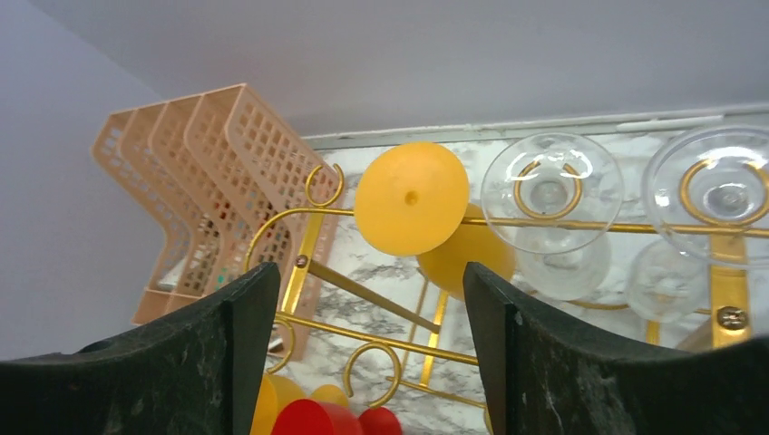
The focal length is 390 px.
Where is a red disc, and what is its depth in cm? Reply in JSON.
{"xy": [313, 417], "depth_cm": 39.9}
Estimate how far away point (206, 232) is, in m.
0.746
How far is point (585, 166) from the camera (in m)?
0.200
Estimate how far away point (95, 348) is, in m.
0.072
